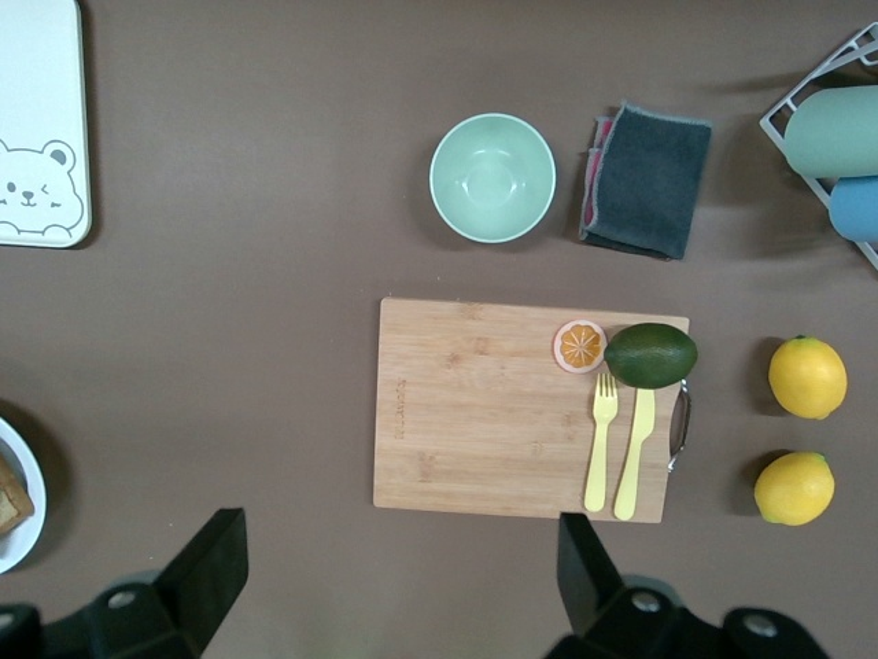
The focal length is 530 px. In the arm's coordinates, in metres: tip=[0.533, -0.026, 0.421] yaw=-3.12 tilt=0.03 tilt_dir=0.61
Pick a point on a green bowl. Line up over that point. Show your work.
Green bowl: pixel (491, 168)
Going straight down, the gripper lands at: (438, 336)
Error right in the picture ≈ 0.058 m
Error up in the picture ≈ 0.174 m
Picture right, in the arm's axes = (cos(yaw), sin(yaw)) = (cos(-3.12), sin(-3.12)) = (-1.000, -0.022)
Picture up, in the arm's axes = (-sin(yaw), cos(yaw)) = (0.022, -1.000)
Move = error right × picture right + error up × picture up = 0.058 × (-1.000, -0.022) + 0.174 × (0.022, -1.000) = (-0.054, -0.175) m
New position = tip + move = (0.533, -0.026) + (-0.054, -0.175) = (0.479, -0.201) m
Distance to move = √((-0.054)² + (-0.175)²) = 0.183 m
Lined up before moving (within 0.02 m)? 0.183 ≥ 0.02, so no
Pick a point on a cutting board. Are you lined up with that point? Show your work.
Cutting board: pixel (486, 429)
Going straight down, the gripper lands at: (438, 336)
Error right in the picture ≈ 0.050 m
Error up in the picture ≈ -0.104 m
Picture right, in the arm's axes = (cos(yaw), sin(yaw)) = (cos(-3.12), sin(-3.12)) = (-1.000, -0.022)
Picture up, in the arm's axes = (-sin(yaw), cos(yaw)) = (0.022, -1.000)
Move = error right × picture right + error up × picture up = 0.050 × (-1.000, -0.022) + (-0.104) × (0.022, -1.000) = (-0.052, 0.103) m
New position = tip + move = (0.533, -0.026) + (-0.052, 0.103) = (0.481, 0.077) m
Distance to move = √((-0.052)² + 0.103²) = 0.115 m
Lined up (within 0.02 m)? 0.115 ≥ 0.02, so no
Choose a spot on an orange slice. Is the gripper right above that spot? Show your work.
Orange slice: pixel (580, 342)
Going straight down, the gripper lands at: (438, 336)
Error right in the picture ≈ 0.151 m
Error up in the picture ≈ -0.008 m
Picture right, in the arm's axes = (cos(yaw), sin(yaw)) = (cos(-3.12), sin(-3.12)) = (-1.000, -0.022)
Picture up, in the arm's axes = (-sin(yaw), cos(yaw)) = (0.022, -1.000)
Move = error right × picture right + error up × picture up = 0.151 × (-1.000, -0.022) + (-0.008) × (0.022, -1.000) = (-0.151, 0.005) m
New position = tip + move = (0.533, -0.026) + (-0.151, 0.005) = (0.382, -0.021) m
Distance to move = √((-0.151)² + 0.005²) = 0.151 m
Lined up (within 0.02 m)? 0.151 ≥ 0.02, so no
